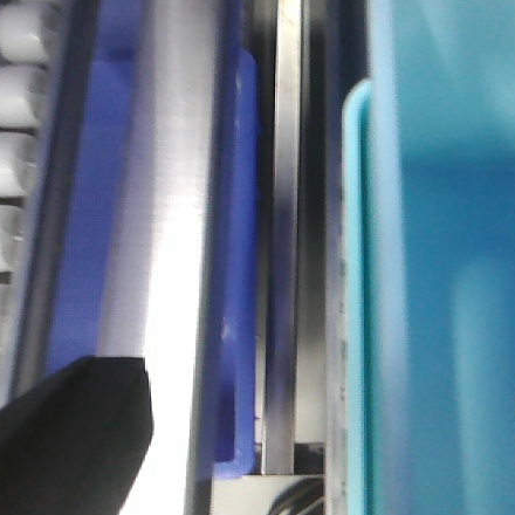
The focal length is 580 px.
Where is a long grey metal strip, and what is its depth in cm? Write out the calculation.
Pixel: (153, 315)
Opposite edges: (112, 249), (207, 252)
Size in the image = √((207 − 112)² + (252 − 249)²) = 95 px
Physical size ≈ 3.6 cm
Depth = focal length × physical size / size in the image = 580 × 3.6 / 95 = 22.0 cm
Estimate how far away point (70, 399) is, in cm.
9.7
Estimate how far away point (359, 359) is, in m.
0.158
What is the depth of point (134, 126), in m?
0.240
